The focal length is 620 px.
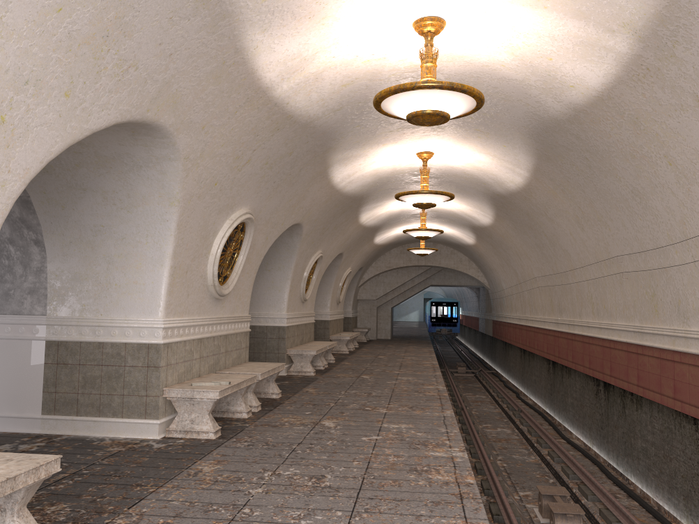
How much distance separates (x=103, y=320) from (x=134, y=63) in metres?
3.19

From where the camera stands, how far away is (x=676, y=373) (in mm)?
7055

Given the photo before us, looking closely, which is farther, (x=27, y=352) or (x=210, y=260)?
(x=210, y=260)

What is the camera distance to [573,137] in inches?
289

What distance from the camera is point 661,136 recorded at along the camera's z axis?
5.78 m

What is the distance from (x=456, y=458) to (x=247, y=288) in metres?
4.70

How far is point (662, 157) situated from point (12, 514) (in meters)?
6.07

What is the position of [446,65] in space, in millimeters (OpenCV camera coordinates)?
(1041, -2116, 6641)

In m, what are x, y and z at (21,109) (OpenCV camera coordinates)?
(-1.93, -0.89, 3.64)

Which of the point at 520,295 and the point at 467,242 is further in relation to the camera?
the point at 467,242

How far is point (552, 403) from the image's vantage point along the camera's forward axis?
551 inches

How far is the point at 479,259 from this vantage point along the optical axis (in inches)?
876

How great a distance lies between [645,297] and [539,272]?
626 centimetres

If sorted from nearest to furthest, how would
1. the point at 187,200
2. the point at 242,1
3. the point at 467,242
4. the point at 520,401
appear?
the point at 242,1, the point at 187,200, the point at 520,401, the point at 467,242

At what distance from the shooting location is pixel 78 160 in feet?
19.2

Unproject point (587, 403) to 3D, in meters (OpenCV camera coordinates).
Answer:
(4.29, 2.55, 11.11)

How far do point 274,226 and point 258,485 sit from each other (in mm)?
5396

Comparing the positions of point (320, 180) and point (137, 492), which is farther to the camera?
point (320, 180)

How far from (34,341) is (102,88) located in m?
3.56

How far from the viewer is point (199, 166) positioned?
6.17 meters

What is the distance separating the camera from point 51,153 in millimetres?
4065

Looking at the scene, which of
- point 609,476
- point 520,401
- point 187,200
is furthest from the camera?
point 520,401

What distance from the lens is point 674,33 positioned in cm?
450
